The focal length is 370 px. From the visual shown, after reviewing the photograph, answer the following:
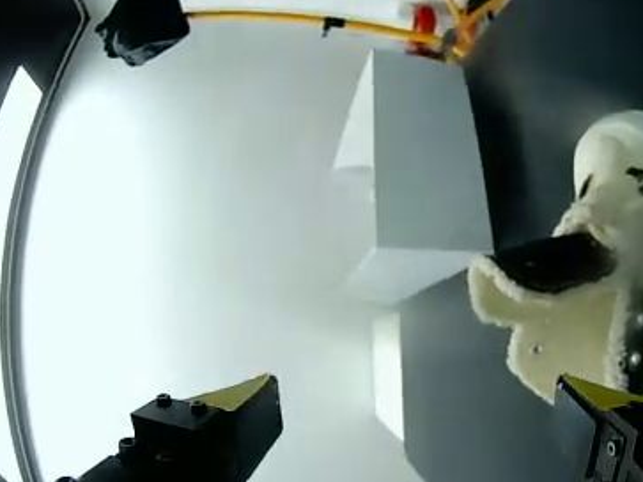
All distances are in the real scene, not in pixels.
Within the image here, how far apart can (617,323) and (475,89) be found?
0.420 metres

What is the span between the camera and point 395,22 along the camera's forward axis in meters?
2.124

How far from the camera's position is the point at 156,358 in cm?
149.0

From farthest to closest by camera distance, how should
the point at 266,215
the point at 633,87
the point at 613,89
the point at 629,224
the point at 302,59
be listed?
the point at 302,59 → the point at 266,215 → the point at 613,89 → the point at 633,87 → the point at 629,224

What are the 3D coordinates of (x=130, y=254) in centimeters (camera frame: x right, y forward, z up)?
(-90.0, 157.9, -5.2)

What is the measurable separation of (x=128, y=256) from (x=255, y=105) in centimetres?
94.3

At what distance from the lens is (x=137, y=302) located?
1535 millimetres

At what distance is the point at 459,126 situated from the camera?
445 mm

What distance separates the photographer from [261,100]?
5.939 feet

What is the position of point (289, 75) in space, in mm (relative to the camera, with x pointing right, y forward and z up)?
(-208, 1859, 867)

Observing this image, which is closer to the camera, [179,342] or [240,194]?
[179,342]

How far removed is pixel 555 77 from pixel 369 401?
153.8cm

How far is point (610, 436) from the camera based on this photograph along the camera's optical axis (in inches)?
2.29

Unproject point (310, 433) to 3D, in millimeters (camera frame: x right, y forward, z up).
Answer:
(-86, 1488, -826)

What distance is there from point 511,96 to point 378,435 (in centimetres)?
155.6

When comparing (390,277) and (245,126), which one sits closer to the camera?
(390,277)

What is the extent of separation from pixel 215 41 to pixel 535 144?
2057 mm

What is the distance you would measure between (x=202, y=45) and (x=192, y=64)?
0.151 m

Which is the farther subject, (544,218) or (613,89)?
(544,218)

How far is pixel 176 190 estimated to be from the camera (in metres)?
1.664

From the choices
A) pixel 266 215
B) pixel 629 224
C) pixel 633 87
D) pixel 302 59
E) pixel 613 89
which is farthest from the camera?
pixel 302 59

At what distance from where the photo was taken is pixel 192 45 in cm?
186.6

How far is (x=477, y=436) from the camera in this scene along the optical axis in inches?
15.94
